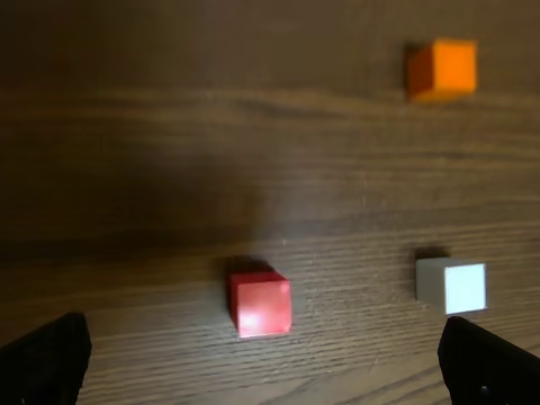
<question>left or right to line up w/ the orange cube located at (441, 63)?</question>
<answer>right</answer>
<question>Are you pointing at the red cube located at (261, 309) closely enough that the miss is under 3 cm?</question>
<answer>no</answer>
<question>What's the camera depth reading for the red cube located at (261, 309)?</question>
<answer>17.2 cm</answer>
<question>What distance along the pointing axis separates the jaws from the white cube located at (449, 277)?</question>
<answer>9.3 cm</answer>
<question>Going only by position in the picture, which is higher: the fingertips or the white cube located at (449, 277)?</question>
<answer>the white cube located at (449, 277)</answer>
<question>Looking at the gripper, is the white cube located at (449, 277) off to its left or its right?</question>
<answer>right</answer>
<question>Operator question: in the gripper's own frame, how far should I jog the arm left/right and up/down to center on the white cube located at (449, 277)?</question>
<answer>right by 9.6 cm, then down by 4.9 cm</answer>
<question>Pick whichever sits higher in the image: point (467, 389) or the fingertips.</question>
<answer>the fingertips</answer>
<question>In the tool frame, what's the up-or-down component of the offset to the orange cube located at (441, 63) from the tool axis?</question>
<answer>up by 5.4 cm</answer>
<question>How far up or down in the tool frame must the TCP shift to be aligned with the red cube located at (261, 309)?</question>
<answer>down by 4.7 cm</answer>
